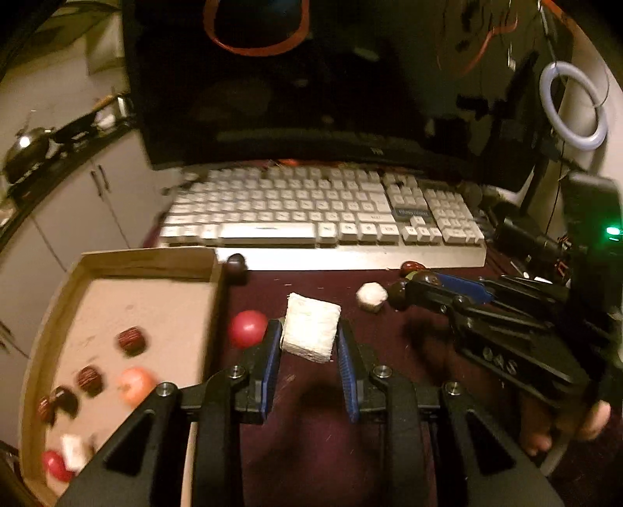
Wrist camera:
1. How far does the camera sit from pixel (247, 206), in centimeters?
26.9cm
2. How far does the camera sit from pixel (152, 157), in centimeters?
28.9cm
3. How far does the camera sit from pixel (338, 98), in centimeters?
25.4cm
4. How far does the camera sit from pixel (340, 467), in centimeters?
12.0cm
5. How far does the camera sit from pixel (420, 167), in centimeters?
33.3cm
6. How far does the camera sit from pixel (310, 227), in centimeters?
25.5cm
